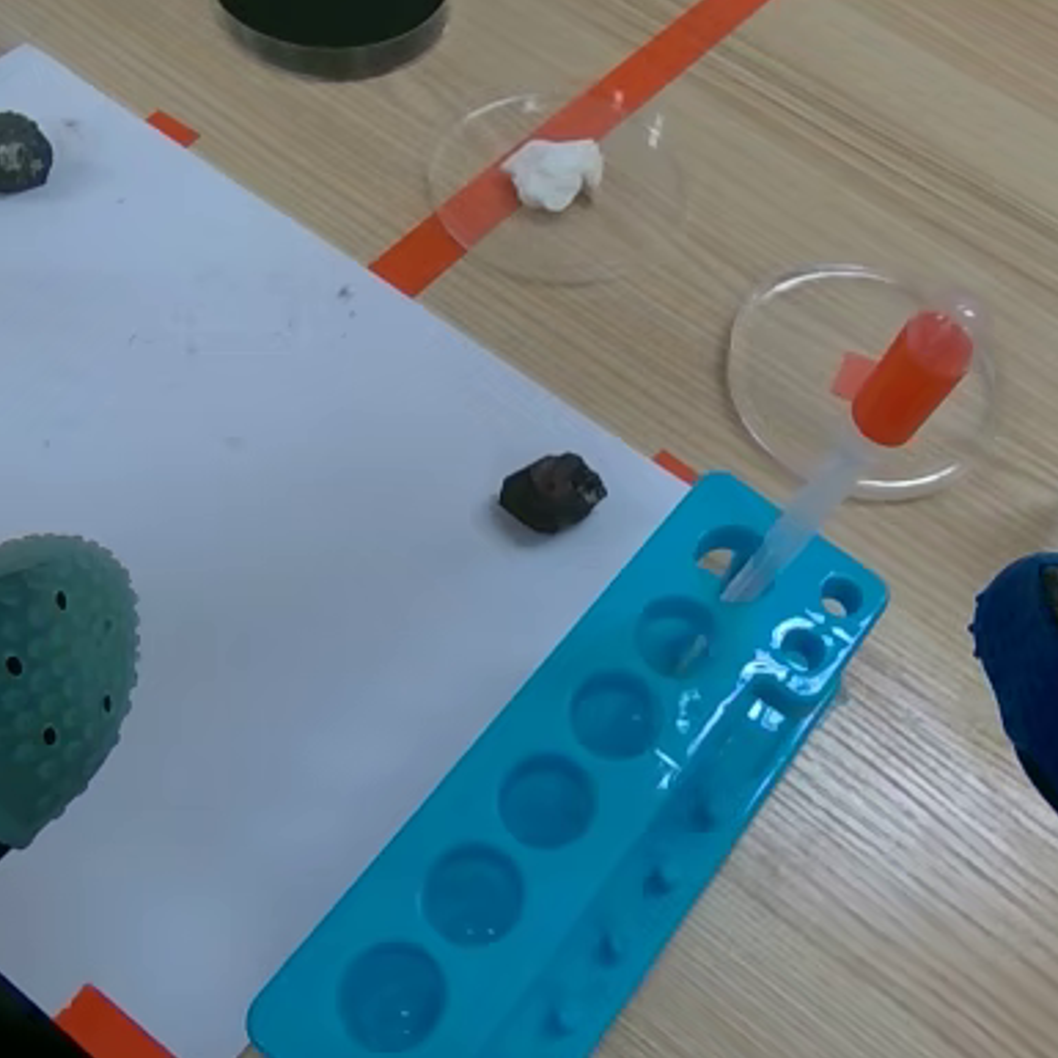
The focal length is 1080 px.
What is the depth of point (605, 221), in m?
0.372
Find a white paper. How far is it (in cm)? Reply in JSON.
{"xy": [114, 355], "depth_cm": 32.3}
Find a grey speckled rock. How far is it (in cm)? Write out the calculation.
Location: (4, 155)
Edges: (0, 190), (6, 113)
Span in the image = √((6 − 0)² + (190 − 113)²) = 77 px
Physical span ≈ 2.4 cm
Distance from the camera = focal length × physical span / span in the image = 1080 × 2.4 / 77 = 33.7 cm
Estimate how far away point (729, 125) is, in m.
0.402
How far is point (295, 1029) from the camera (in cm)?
18.4
